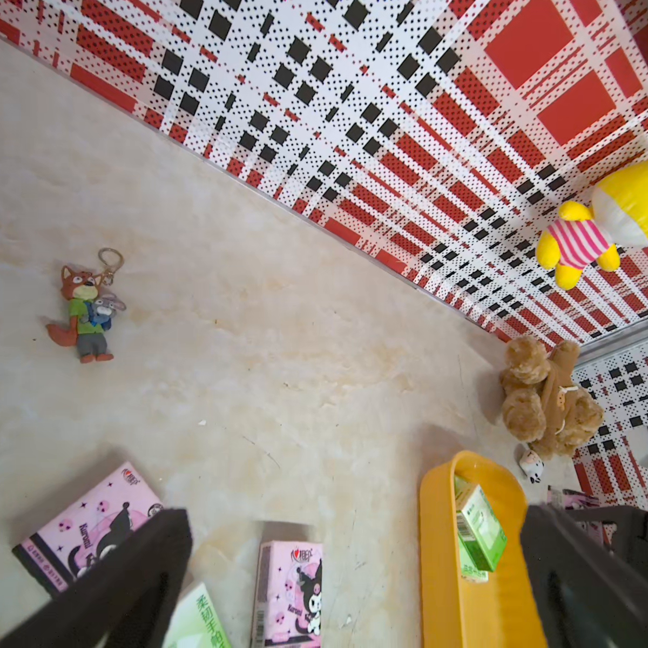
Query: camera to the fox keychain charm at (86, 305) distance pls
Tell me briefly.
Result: Somewhere near 0.301 meters.
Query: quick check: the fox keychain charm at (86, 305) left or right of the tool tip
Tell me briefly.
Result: Going by the photo, left.
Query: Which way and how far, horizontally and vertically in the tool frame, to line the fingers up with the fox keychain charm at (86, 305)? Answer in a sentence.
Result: Go 0.222 meters to the left and 0.038 meters down.
